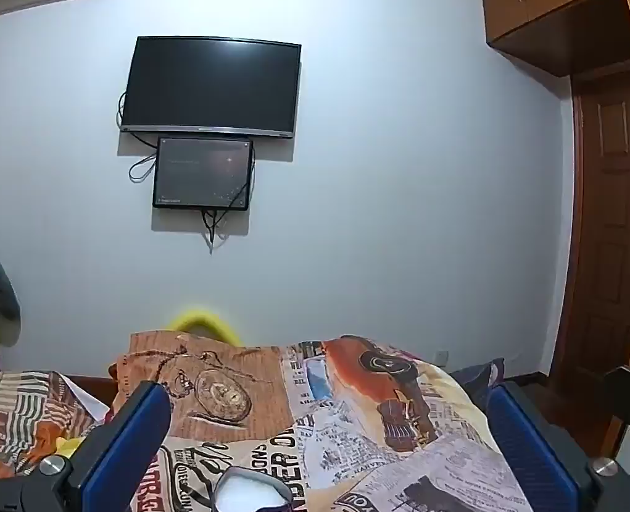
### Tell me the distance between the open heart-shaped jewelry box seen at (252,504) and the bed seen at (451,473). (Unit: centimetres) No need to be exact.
29 cm

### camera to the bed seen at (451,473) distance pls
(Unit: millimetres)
The depth is 467 mm.

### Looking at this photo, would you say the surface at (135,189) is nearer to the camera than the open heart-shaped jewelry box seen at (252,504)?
Nope.

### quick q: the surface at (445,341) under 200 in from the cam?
Yep.

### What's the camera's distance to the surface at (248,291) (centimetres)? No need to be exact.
The camera is 162 cm from the surface at (248,291).

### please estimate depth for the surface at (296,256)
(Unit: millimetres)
It's roughly 1652 mm from the lens.

